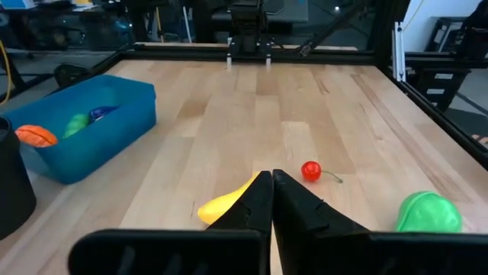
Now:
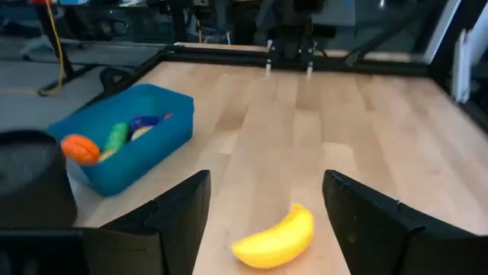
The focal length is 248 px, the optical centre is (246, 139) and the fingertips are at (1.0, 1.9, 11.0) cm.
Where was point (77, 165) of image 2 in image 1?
[33, 149]
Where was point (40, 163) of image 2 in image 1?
out of view
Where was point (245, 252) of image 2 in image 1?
[210, 212]
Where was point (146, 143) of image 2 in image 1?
[105, 128]
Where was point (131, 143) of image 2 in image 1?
[91, 126]
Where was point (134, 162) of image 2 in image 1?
[94, 147]
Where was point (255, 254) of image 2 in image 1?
[219, 212]
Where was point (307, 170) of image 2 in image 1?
[268, 145]
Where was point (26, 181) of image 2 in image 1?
out of view
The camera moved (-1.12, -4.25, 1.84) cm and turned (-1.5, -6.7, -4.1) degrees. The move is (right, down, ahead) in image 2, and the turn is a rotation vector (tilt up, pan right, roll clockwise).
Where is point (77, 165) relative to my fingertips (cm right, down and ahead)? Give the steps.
Same point in image 1: (33, 149)
Lens distortion: small
Without the rotation = (33, 149) rotated by (1.5, 6.7, 4.1) degrees = (79, 129)
Shift in y = 129 - 165 = -36 px
Pixels from centre = 129 - 139 = -10 px
Depth = (focal length * move down - pixels from centre * move ahead) / shift = (248 * (-4.25) - (-10) * 1.84) / (-36) = (-1054 - (-18.4)) / (-36) = -1035.6 / (-36) = 28.8 cm
Right of the camera ≈ -19.8 cm
Down from the camera ≈ 3.0 cm
Offset = (right, down, depth) - fingertips = (-19.8, 3.0, 28.8) - (1.0, 1.9, 11.0) = (-20.8, 1.1, 17.8) cm
Would the fingertips close on that exact spot? no
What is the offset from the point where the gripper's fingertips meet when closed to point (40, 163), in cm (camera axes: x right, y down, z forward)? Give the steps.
Same point in image 1: out of view, so can't triangulate
Estimated depth ≈ 24.8 cm
Right of the camera ≈ -20.9 cm
Down from the camera ≈ 2.4 cm
Offset = (right, down, depth) - fingertips = (-20.9, 2.4, 24.8) - (1.0, 1.9, 11.0) = (-21.9, 0.5, 13.8) cm
Would the fingertips close on that exact spot? no
